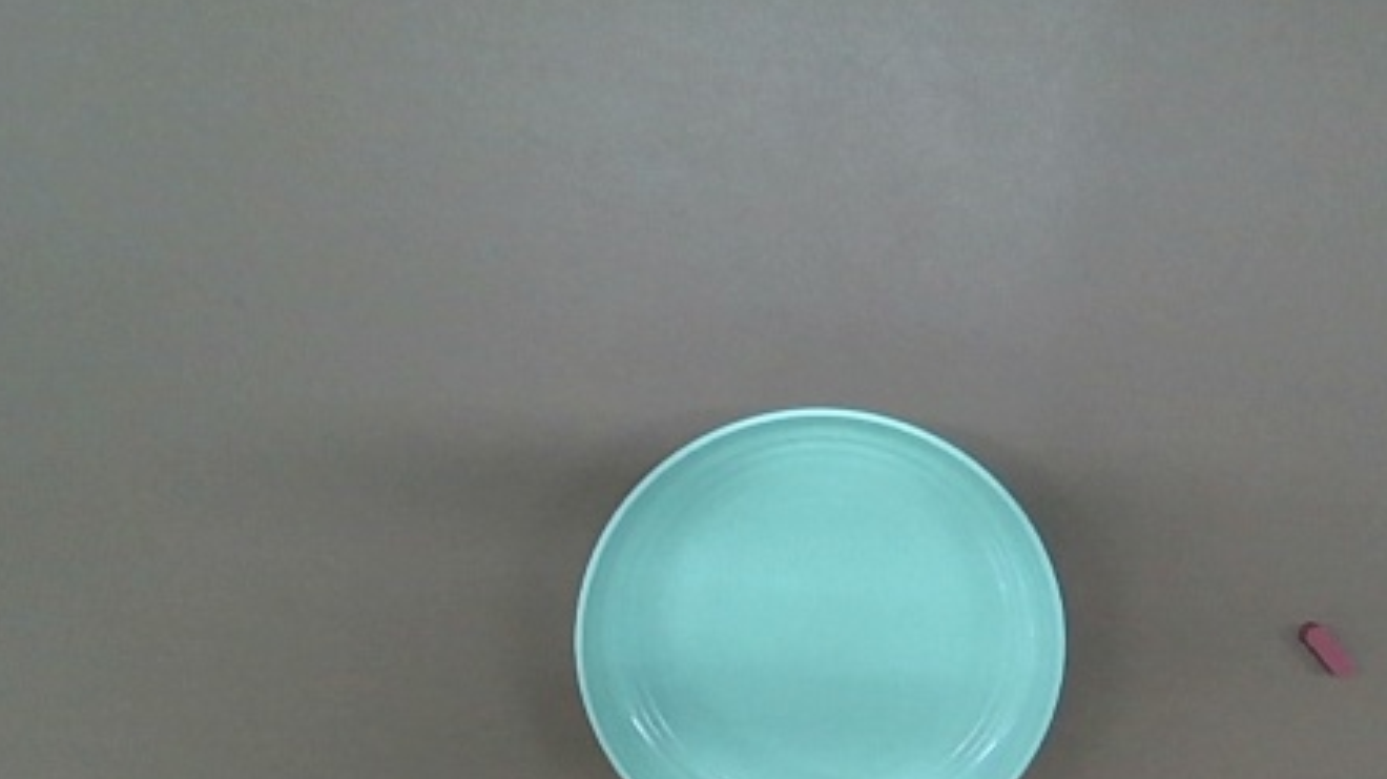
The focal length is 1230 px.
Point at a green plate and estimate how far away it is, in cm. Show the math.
Position in the image: (821, 632)
Edge pixels: (575, 641), (1063, 641)
Size in the image = 1063 − 575 = 488 px
True size ≈ 19.7 cm
Distance from the camera = focal length × true size / size in the image = 1230 × 19.7 / 488 = 49.7 cm
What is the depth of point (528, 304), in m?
0.48
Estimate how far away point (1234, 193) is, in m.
0.48
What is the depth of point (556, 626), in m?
0.52
